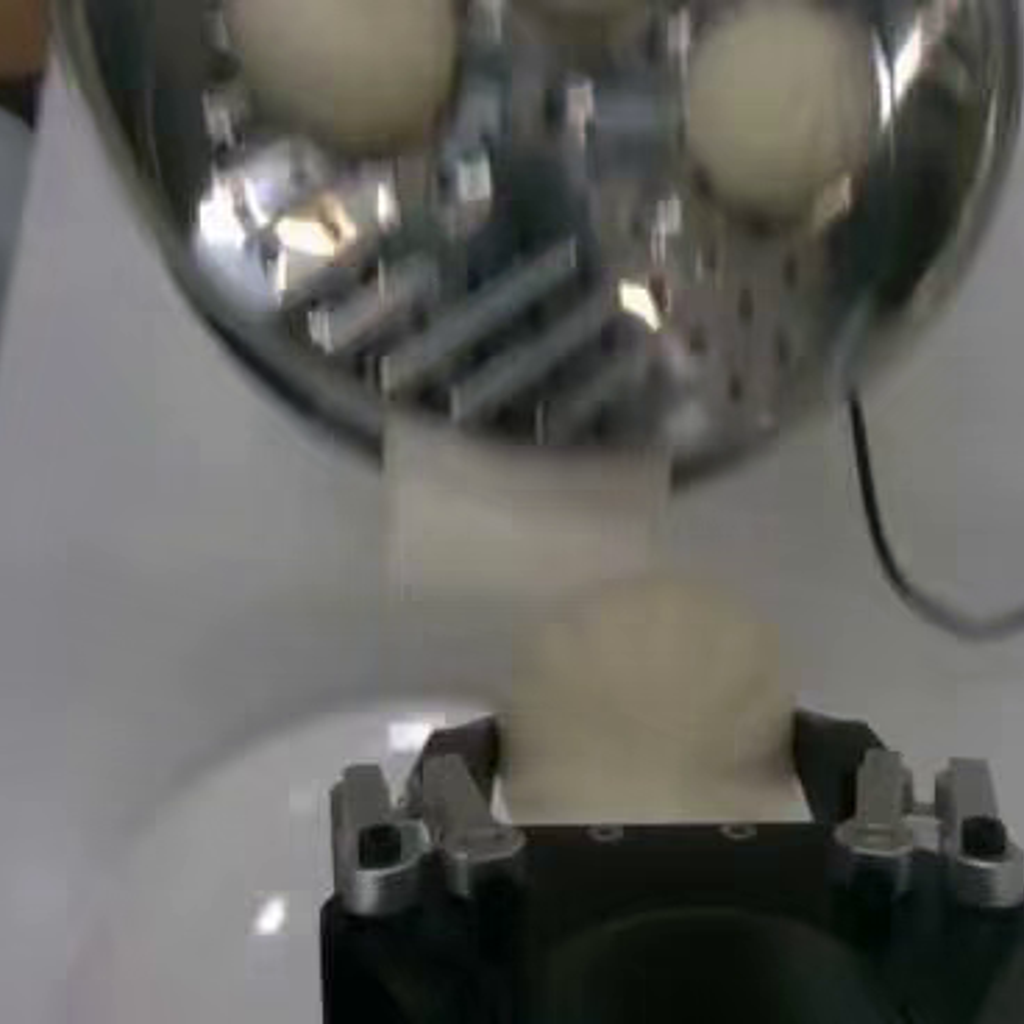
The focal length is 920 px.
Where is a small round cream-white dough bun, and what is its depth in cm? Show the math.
Pixel: (352, 62)
Edges: (246, 77), (452, 77)
Size in pixels = 452 − 246 = 206 px
True size ≈ 6.9 cm
Depth = focal length × true size ÷ size in pixels = 920 × 6.9 ÷ 206 = 30.8 cm
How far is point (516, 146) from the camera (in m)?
0.340
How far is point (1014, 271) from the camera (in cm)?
54.1
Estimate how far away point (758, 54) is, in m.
0.318
